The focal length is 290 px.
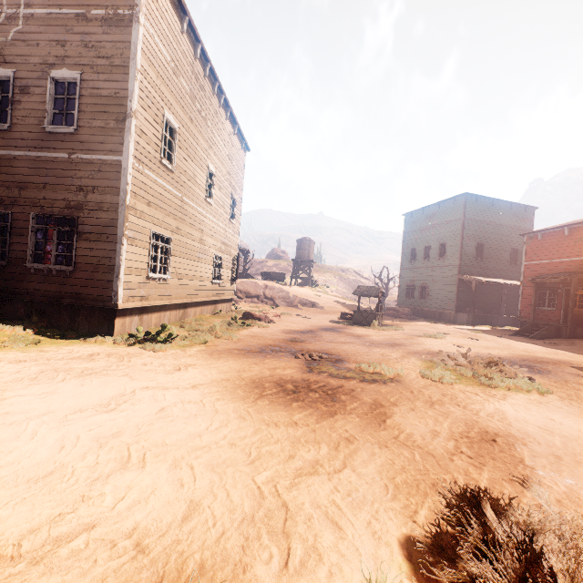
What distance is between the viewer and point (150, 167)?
357 inches

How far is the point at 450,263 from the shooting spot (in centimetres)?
2584

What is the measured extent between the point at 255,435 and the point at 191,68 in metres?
13.3

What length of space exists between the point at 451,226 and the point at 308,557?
29.0 metres

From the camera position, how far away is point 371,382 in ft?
20.0

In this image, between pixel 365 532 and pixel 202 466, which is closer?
pixel 365 532

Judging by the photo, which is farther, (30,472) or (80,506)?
(30,472)

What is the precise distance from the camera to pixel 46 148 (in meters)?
8.21

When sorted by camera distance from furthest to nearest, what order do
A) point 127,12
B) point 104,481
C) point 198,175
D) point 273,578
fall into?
point 198,175, point 127,12, point 104,481, point 273,578

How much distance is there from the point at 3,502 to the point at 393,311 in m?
27.8

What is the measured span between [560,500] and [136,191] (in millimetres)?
10313

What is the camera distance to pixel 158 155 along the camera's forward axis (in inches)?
374

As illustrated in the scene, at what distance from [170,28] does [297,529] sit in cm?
1340

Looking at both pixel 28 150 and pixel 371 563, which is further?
pixel 28 150

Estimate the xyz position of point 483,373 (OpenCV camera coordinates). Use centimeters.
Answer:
(455, 196, 691)

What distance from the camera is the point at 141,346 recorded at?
755cm

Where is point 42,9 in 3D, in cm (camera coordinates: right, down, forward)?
(-700, -792, 819)

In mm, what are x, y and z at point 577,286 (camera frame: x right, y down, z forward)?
(15694, -274, 15969)

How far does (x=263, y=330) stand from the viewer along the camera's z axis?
40.2 feet

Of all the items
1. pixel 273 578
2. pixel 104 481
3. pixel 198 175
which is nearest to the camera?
pixel 273 578

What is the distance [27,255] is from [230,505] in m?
9.45

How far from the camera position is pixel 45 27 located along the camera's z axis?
323 inches

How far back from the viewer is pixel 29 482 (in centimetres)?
248
